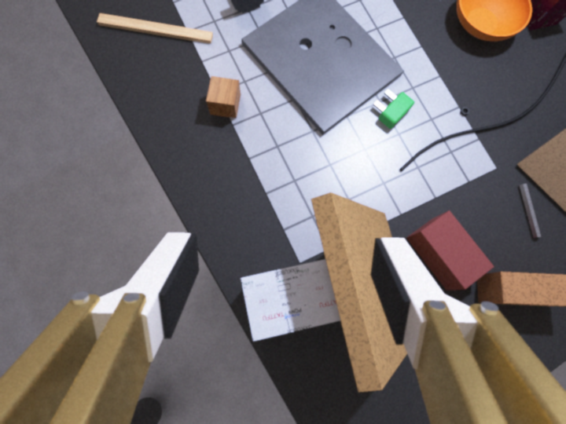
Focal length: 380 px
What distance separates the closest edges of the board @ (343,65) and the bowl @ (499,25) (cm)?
10.2 cm.
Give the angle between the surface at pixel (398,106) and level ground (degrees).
0°.
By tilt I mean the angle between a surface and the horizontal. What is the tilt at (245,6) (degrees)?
90°.
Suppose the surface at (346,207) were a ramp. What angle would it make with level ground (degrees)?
60°.
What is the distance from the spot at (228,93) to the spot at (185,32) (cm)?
12.3 cm.
